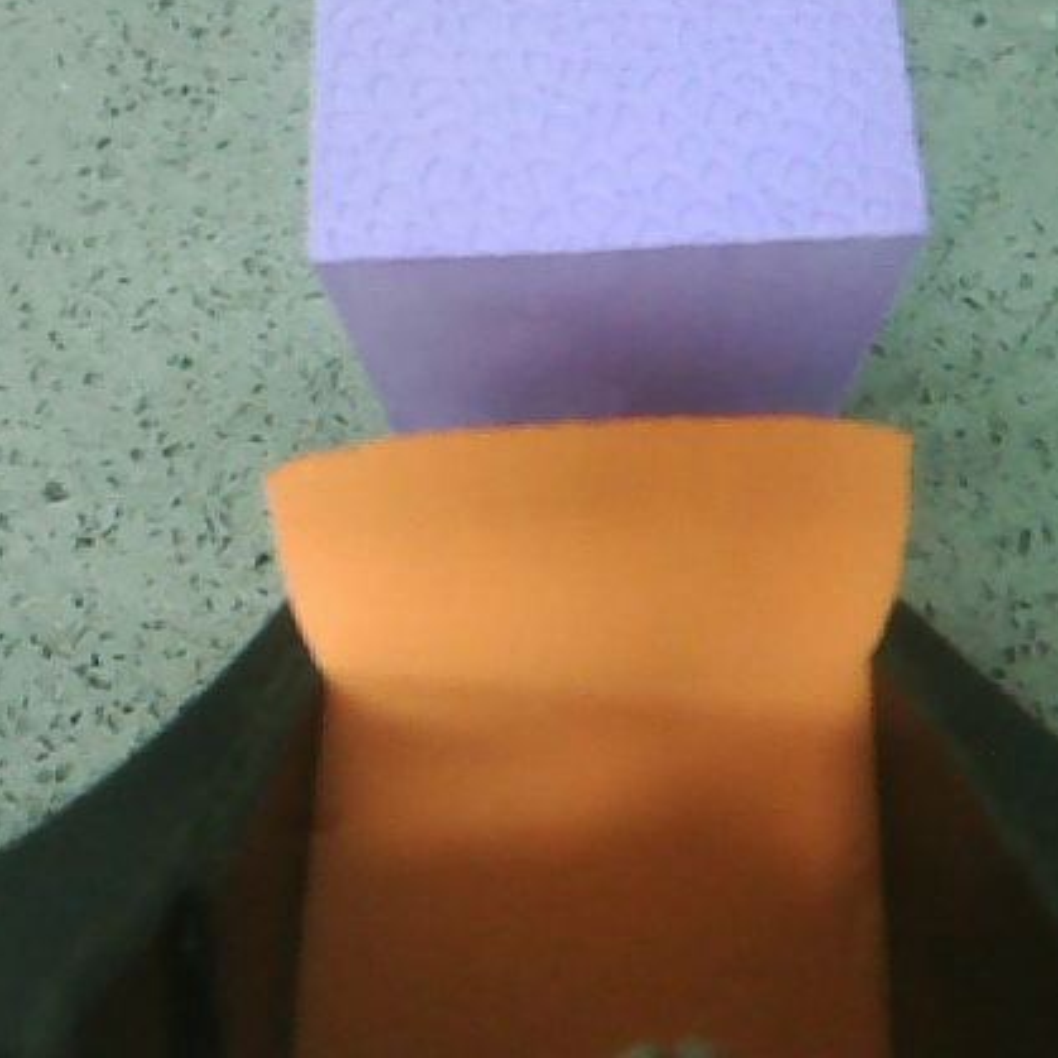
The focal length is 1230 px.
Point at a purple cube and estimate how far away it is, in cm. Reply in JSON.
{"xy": [617, 167], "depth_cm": 12.1}
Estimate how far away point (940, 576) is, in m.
0.167
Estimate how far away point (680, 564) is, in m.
0.100
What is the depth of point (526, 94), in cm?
12.5
